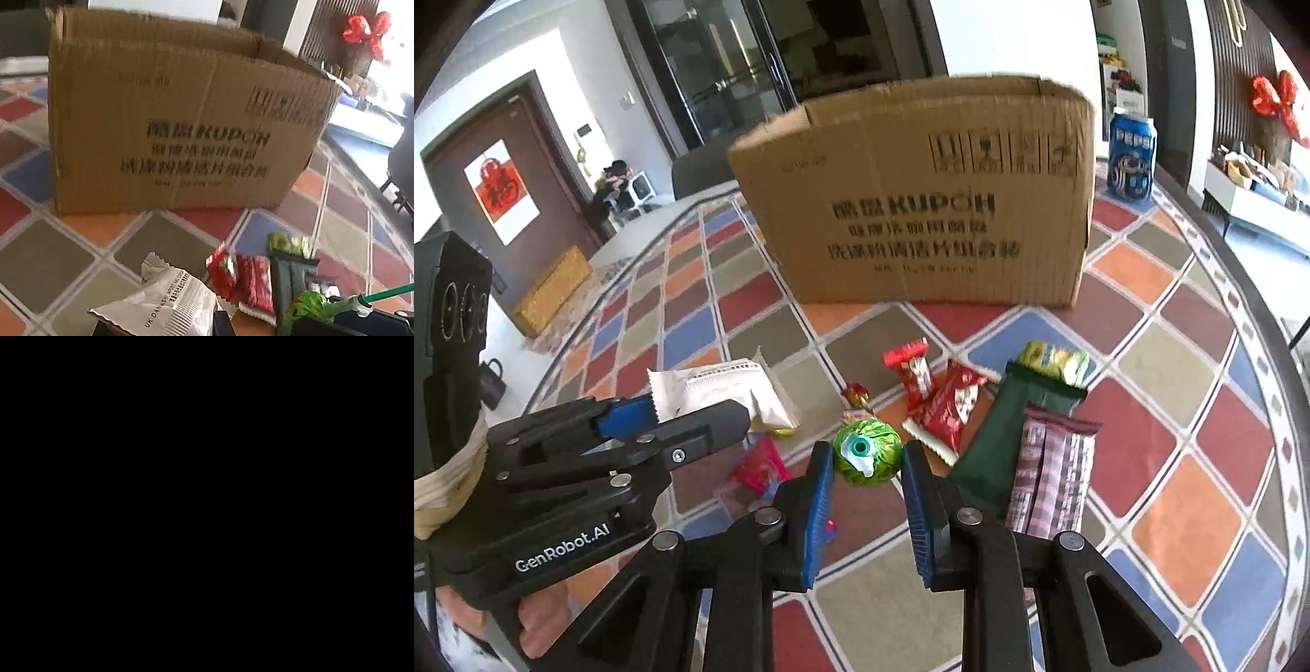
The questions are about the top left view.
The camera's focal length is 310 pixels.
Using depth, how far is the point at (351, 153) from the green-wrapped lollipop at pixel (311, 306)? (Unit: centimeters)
I'd say 272.7 centimeters.

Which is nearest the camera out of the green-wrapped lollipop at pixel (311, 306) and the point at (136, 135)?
The green-wrapped lollipop at pixel (311, 306) is closer to the camera.

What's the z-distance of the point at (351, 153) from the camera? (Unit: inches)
Depth: 100.8 inches.

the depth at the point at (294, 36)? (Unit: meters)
About 2.511 meters.

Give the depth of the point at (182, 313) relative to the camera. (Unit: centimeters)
9.6 centimeters from the camera.

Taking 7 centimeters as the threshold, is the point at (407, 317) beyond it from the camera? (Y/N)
Y

